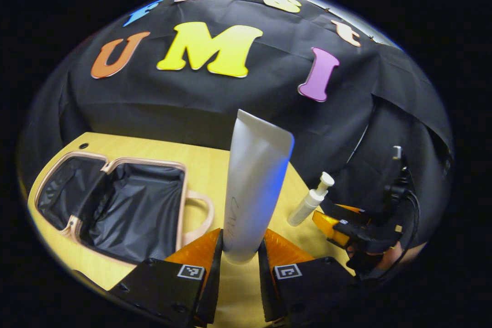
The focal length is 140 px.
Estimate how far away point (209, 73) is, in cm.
39.7
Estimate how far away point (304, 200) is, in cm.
31.7
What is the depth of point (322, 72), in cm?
41.1
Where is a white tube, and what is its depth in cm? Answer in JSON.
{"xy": [261, 147], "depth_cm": 6.7}
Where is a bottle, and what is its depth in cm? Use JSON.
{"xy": [312, 200], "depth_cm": 29.9}
